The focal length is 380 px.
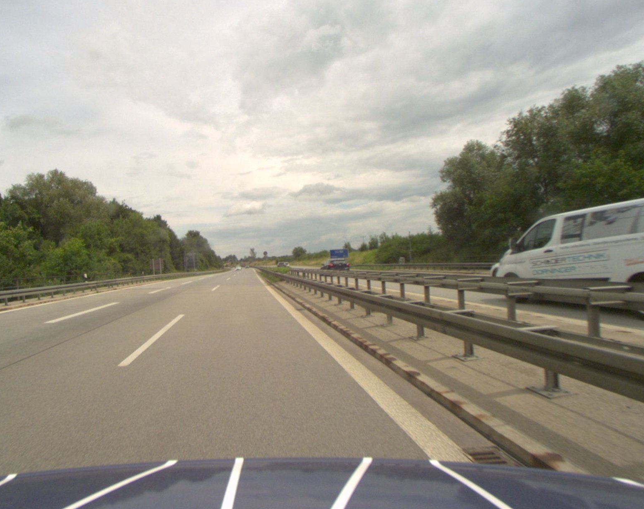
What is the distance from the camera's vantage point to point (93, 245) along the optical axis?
38.1 meters

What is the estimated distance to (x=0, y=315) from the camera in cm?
1179

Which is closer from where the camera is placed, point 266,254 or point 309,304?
point 309,304

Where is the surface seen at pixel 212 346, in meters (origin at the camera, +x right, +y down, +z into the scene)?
(-2.30, 1.89, 7.38)

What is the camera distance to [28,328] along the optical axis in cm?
909

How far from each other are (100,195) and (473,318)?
5840cm

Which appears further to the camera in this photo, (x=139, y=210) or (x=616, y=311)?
(x=139, y=210)

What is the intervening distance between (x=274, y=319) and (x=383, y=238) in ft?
225

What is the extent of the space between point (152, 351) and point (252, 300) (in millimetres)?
10243

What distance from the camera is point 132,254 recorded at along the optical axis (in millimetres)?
43956

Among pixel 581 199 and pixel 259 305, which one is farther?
pixel 581 199

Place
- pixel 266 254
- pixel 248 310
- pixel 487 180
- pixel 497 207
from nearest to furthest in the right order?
pixel 248 310
pixel 497 207
pixel 487 180
pixel 266 254

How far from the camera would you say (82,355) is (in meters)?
6.43

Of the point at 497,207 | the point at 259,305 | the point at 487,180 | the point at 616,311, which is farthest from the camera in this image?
the point at 487,180

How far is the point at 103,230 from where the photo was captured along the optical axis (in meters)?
40.1

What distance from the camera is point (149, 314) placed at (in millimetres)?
11958

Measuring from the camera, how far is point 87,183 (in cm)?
5773

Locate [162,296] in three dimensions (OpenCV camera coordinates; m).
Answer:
(-8.94, 2.31, 19.47)

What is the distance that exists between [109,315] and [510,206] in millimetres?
31554

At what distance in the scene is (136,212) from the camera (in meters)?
57.2

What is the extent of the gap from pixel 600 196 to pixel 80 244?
43.8 metres

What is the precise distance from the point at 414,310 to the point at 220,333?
179 inches

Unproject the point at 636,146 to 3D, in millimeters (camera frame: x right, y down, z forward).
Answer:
(20164, -7061, 30998)
